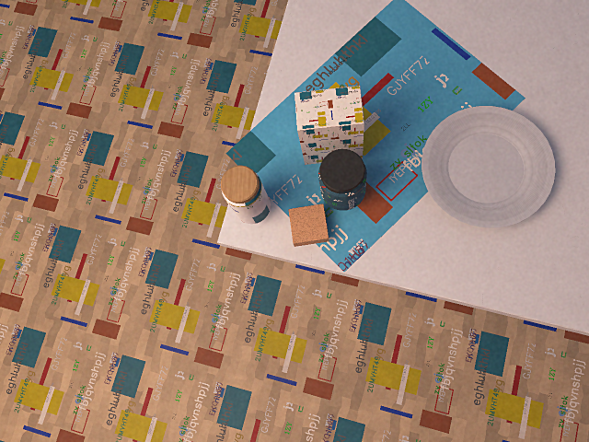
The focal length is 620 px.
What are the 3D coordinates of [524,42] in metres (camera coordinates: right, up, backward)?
(0.409, 0.317, -1.116)

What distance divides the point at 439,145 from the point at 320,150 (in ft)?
0.68

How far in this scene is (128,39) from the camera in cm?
206.0

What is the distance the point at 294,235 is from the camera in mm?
1038

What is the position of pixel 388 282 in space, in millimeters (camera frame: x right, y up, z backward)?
(156, -101, -1031)

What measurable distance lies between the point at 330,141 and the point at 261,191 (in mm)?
139

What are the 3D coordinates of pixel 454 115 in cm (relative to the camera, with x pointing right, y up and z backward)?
(27.5, 18.1, -107.5)

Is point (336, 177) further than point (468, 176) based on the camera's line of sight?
No

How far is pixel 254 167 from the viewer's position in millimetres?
1103

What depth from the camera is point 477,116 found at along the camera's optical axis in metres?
1.07

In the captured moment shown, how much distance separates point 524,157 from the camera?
105.8cm

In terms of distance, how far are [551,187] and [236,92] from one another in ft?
3.86

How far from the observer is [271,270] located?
71.63 inches

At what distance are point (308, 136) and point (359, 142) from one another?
0.300ft

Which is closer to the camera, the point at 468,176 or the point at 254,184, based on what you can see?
the point at 254,184

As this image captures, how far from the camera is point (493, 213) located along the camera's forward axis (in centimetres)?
103.3

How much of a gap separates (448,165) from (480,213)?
0.326ft

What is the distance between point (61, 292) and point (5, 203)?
14.03 inches

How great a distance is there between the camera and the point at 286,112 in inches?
44.23

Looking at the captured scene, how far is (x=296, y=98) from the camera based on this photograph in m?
0.96
